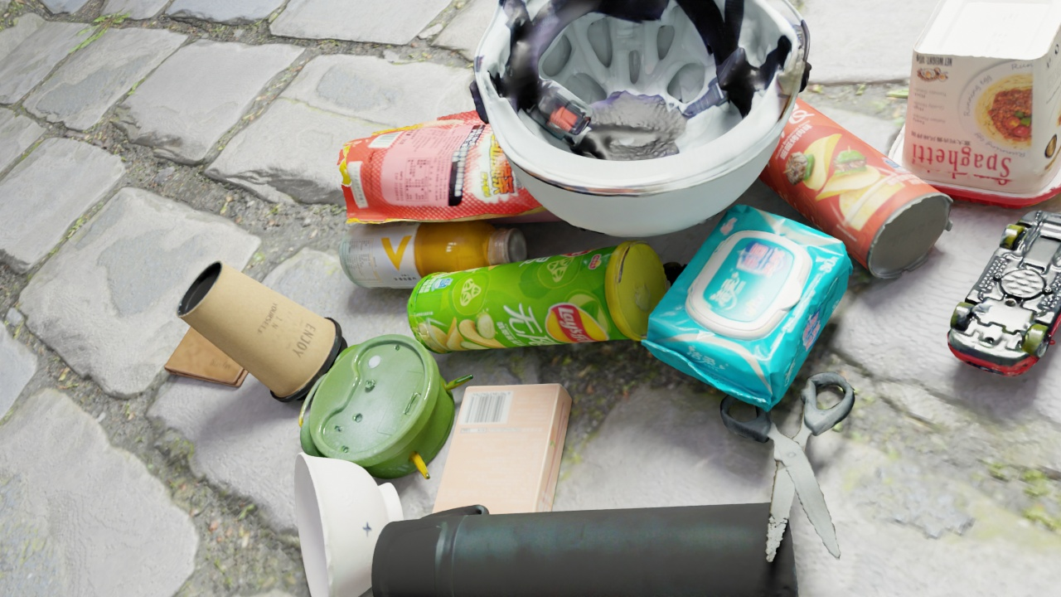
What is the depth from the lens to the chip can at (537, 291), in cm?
59.8
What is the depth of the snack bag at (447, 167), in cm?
68.2
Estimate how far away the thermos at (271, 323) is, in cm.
70.0
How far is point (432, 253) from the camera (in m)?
0.680
